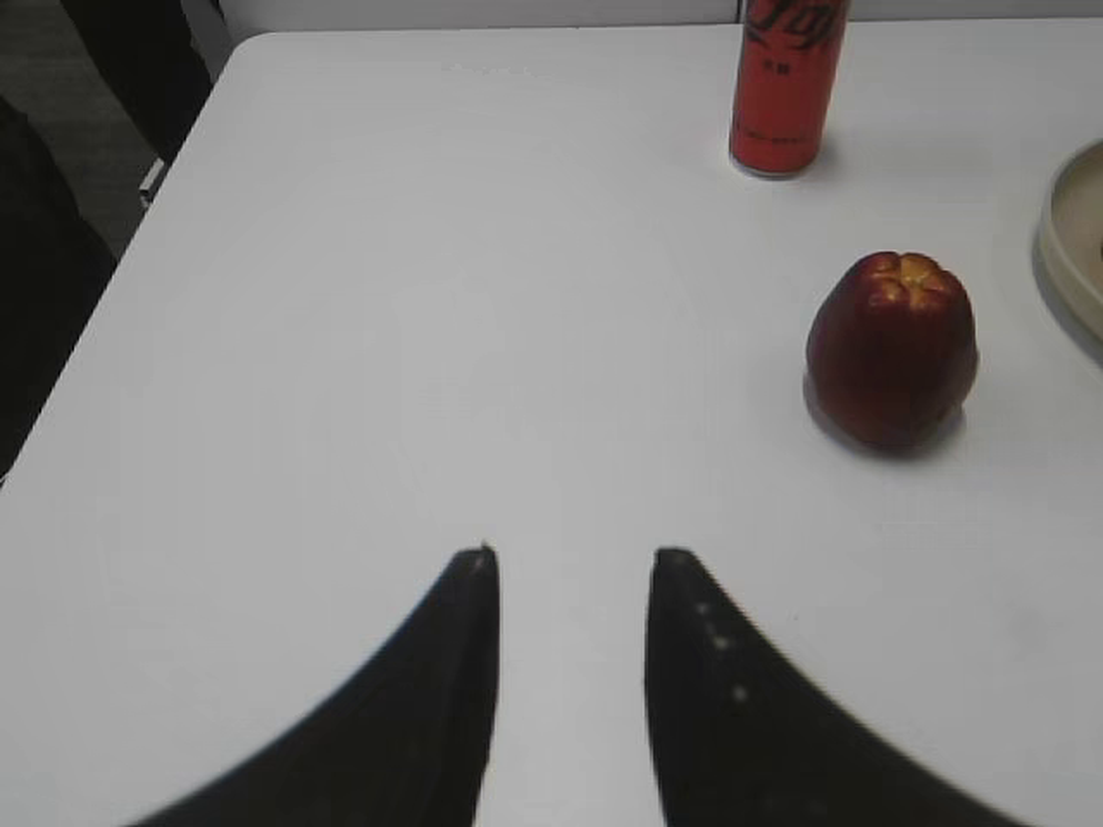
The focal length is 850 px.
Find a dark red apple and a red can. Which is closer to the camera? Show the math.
Dark red apple: at (891, 352), depth ~ 34.1 cm
Red can: at (786, 88), depth ~ 46.6 cm
Comparison: 34.1 < 46.6
Closer to the camera: dark red apple
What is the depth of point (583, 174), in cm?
51.5
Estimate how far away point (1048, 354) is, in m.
0.417
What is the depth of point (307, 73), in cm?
59.6
